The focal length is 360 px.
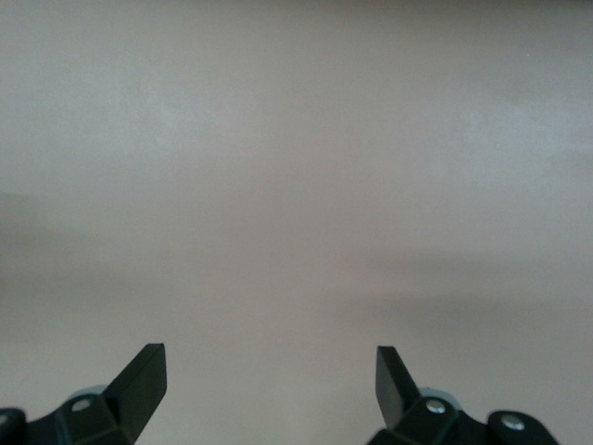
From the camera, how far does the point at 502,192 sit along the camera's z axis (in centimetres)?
55.3

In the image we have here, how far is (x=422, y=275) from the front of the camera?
0.571 m

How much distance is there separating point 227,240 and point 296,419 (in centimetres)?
32.6

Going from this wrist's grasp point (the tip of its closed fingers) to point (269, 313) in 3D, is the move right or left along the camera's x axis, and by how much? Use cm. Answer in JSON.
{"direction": "left", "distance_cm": 3.7}

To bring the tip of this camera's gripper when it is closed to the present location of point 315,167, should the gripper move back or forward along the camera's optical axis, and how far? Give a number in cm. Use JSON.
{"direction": "forward", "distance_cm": 38.5}

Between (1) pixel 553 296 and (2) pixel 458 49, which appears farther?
(1) pixel 553 296

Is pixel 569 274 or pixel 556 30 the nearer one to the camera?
pixel 556 30

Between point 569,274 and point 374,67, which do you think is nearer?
point 374,67

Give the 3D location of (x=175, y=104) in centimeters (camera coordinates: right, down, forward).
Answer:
(-18.6, -18.0, 53.7)

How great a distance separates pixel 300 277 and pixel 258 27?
0.382m

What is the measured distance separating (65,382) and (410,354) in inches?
22.84

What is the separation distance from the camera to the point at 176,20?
1.709 ft

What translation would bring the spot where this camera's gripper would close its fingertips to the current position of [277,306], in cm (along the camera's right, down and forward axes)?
(-2.4, 7.3, 41.5)

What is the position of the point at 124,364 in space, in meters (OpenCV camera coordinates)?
(-0.291, 0.235, 0.593)

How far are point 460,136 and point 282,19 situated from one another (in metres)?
0.318

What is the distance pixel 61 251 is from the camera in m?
0.569

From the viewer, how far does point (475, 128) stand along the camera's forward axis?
0.540 m

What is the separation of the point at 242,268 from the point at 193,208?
0.122 meters

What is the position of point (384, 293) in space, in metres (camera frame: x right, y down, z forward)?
(0.137, 0.111, 0.575)

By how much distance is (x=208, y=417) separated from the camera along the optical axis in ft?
1.984

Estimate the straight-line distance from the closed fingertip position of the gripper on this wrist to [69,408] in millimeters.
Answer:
83

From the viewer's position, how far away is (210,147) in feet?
1.791

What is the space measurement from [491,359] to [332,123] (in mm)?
463

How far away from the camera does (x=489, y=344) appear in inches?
23.01

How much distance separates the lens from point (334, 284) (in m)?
0.573
